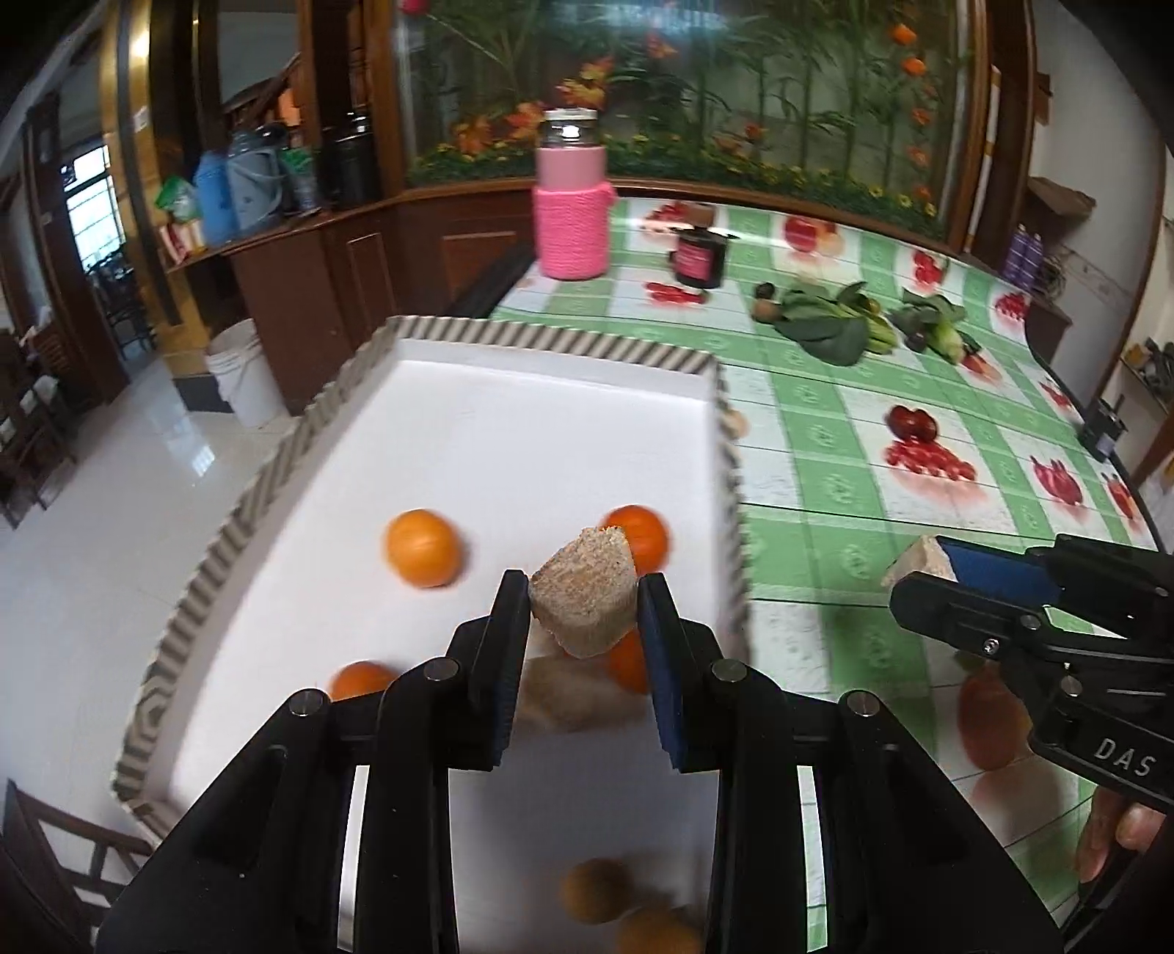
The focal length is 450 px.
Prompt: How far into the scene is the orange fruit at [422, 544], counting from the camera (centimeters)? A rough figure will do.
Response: approximately 17 centimeters

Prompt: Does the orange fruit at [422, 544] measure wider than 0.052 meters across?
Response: no

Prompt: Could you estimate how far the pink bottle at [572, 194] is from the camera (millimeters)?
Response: approximately 372 millimeters

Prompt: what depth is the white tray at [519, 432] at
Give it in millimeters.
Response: approximately 258 millimeters

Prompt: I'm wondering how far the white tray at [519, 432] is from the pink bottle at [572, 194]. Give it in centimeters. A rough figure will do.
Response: approximately 27 centimeters

